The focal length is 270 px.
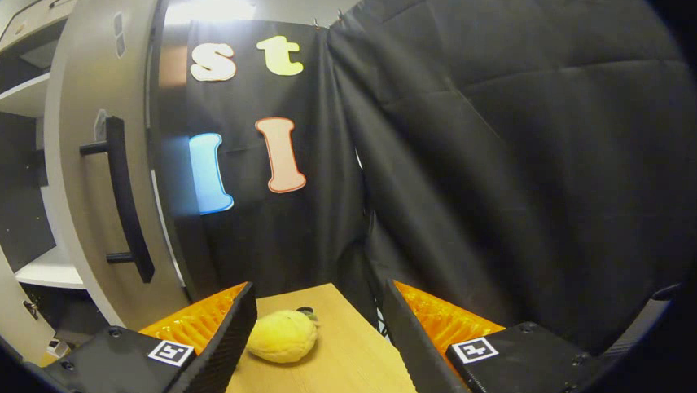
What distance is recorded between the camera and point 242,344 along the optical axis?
106mm

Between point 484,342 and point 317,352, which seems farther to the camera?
point 317,352

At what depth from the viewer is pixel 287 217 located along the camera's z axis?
91.5cm

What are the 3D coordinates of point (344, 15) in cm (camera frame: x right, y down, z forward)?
(1.0, -100.9, 99.0)

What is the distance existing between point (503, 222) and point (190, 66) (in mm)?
1147

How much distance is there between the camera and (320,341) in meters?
0.649

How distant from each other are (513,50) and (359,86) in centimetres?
65.9

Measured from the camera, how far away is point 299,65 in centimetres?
101.6

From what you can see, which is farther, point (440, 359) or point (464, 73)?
point (464, 73)

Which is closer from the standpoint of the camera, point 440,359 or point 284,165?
point 440,359

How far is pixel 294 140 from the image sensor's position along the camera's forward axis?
947mm

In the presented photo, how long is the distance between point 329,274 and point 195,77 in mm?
1016

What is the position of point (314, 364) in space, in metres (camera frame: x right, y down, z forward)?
(-0.071, 0.505, 0.550)

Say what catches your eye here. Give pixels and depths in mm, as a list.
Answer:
- yellow plush toy (283,336): 555 mm

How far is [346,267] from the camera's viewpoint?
3.425 feet

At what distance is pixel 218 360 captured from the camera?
0.074 metres

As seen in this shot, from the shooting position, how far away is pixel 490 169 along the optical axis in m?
0.594
